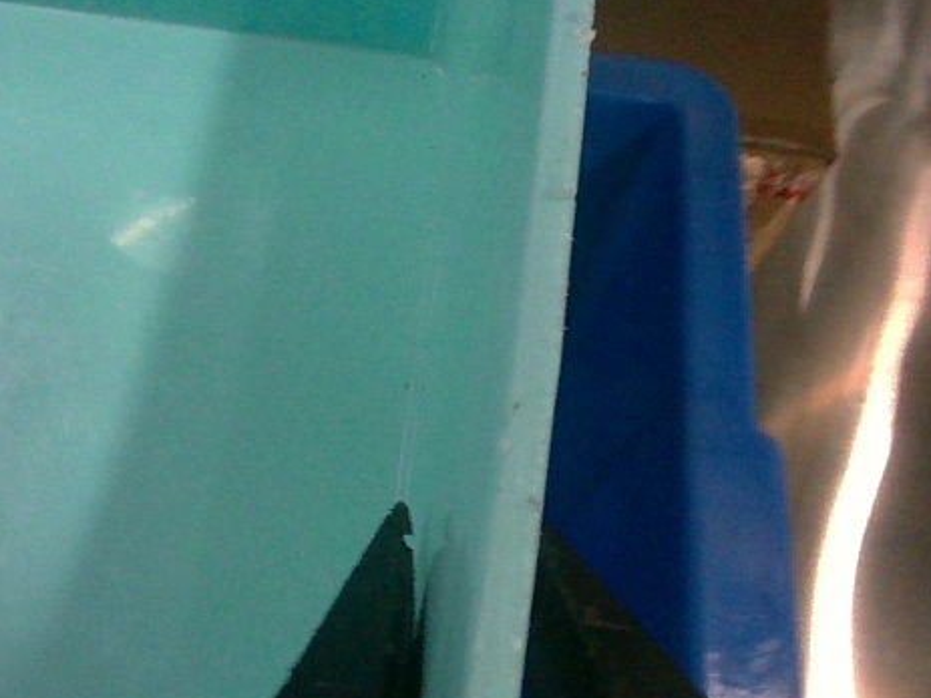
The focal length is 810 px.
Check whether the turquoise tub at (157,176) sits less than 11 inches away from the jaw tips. yes
